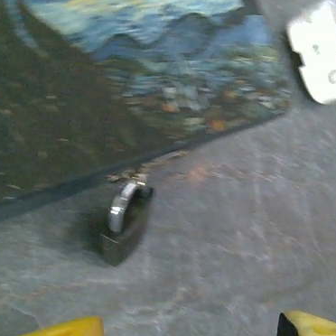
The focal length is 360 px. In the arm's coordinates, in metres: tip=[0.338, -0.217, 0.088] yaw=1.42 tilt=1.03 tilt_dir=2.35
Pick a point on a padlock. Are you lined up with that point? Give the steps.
Padlock: at (123, 222)
Where the gripper would land if it went straight down: (60, 325)
Error right in the picture: about 0.010 m
Error up in the picture: about 0.040 m
Picture right, in the arm's axes = (cos(yaw), sin(yaw)) = (cos(1.42), sin(1.42)) = (0.150, 0.989)
Picture up, in the arm's axes = (-sin(yaw), cos(yaw)) = (-0.989, 0.150)
Move = error right * picture right + error up * picture up = 0.010 * (0.150, 0.989) + 0.040 * (-0.989, 0.150) = (-0.038, 0.016) m
Goal = tip + move = (0.338, -0.217) + (-0.038, 0.016) = (0.300, -0.201) m
Length of the move = sqrt((-0.038)^2 + 0.016^2) = 0.041 m
Lined up (within 0.02 m)? 0.041 >= 0.02, so no
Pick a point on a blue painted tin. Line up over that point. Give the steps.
Blue painted tin: at (64, 82)
Where the gripper would land if it went straight down: (60, 325)
Error right in the picture: about -0.039 m
Error up in the picture: about 0.060 m
Picture right, in the arm's axes = (cos(yaw), sin(yaw)) = (cos(1.42), sin(1.42)) = (0.150, 0.989)
Picture up, in the arm's axes = (-sin(yaw), cos(yaw)) = (-0.989, 0.150)
Move = error right * picture right + error up * picture up = -0.039 * (0.150, 0.989) + 0.060 * (-0.989, 0.150) = (-0.065, -0.030) m
Goal = tip + move = (0.338, -0.217) + (-0.065, -0.030) = (0.273, -0.247) m
Length of the move = sqrt((-0.065)^2 + (-0.030)^2) = 0.072 m
Lined up to begin with (within 0.02 m)? 0.072 >= 0.02, so no
